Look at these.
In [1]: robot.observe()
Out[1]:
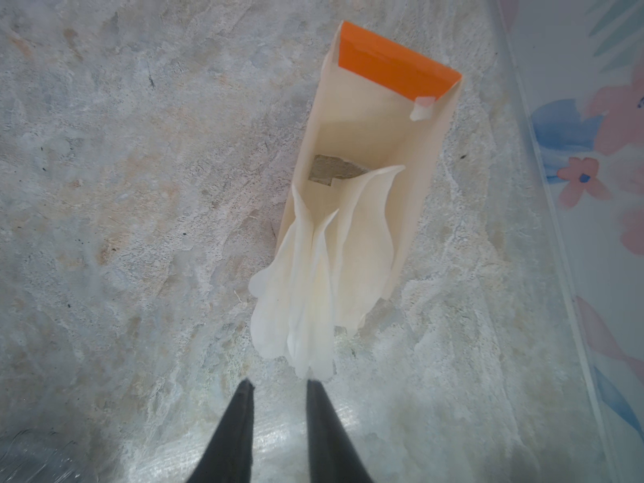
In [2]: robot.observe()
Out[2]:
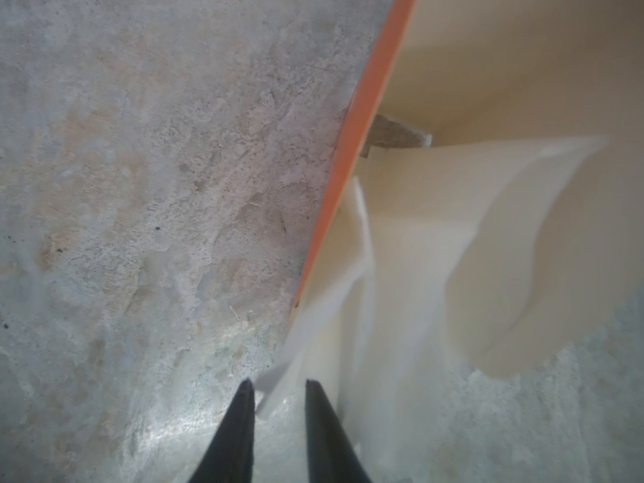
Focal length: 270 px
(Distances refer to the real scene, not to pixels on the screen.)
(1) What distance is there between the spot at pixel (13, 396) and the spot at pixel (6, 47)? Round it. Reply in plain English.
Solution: Just about 8 in.
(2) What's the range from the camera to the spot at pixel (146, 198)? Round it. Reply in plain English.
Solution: I'd estimate 6 in.
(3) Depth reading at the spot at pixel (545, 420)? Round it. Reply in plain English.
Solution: Around 8 in.
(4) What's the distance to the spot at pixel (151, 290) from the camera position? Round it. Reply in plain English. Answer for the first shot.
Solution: Looks like 8 in.
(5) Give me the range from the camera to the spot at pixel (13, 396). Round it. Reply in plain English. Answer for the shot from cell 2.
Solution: Roughly 6 in from the viewpoint.
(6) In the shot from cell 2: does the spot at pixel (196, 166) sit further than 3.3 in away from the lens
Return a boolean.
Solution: true
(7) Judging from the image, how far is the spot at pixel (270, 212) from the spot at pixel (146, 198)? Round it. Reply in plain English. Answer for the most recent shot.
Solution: My estimate is 3 in.
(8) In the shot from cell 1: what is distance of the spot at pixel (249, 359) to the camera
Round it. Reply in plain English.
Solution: It's roughly 9 in from the lens.
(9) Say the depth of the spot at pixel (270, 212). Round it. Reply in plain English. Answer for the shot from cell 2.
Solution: Roughly 6 in from the viewpoint.
